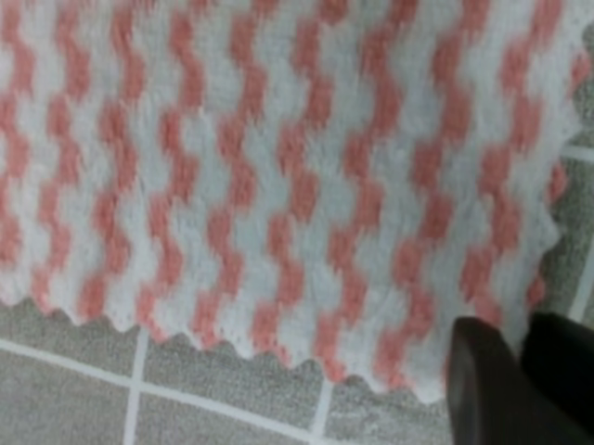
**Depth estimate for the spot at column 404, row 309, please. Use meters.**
Around 0.129 m.

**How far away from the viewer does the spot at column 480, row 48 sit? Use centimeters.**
Depth: 11.8 cm.

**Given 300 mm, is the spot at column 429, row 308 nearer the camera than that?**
Yep.

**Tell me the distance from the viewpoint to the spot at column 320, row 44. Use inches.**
Approximately 4.9 in.

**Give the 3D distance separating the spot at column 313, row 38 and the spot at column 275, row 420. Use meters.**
It comes to 0.091 m.

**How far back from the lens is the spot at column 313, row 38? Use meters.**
I'd say 0.125 m.

